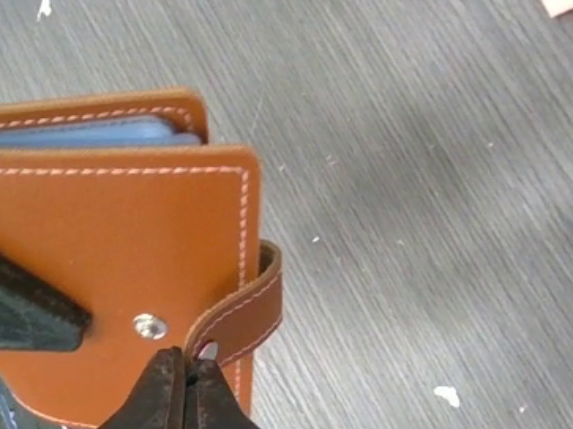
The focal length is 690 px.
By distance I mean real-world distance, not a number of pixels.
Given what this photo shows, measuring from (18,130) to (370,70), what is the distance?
0.581 feet

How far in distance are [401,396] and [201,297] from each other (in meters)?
0.155

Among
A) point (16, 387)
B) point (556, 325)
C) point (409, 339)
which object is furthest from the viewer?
point (409, 339)

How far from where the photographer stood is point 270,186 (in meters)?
0.305

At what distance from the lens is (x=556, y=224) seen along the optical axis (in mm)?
254

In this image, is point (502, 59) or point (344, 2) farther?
point (344, 2)

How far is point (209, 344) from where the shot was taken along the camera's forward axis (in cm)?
14.4

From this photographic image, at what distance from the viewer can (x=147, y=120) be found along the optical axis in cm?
13.4

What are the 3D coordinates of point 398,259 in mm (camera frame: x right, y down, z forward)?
(44, 19, 280)

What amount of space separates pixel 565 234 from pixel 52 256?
18.3cm

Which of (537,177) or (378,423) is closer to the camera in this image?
(537,177)

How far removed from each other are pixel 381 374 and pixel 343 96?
0.377 feet

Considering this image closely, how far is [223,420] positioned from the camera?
100mm

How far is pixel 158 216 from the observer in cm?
13.8

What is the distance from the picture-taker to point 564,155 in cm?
25.2

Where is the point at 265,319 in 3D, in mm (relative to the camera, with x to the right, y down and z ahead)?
(-5, 24, 156)

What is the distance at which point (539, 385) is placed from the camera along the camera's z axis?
0.257 metres

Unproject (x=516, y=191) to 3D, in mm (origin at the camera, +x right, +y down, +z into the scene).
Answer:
(82, -7, 259)

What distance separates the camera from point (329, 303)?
0.966 feet

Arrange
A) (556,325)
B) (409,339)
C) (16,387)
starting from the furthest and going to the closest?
(409,339), (556,325), (16,387)

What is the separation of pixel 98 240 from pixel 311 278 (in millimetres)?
165

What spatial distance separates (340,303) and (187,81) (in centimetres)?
12.5

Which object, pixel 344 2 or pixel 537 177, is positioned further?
pixel 344 2
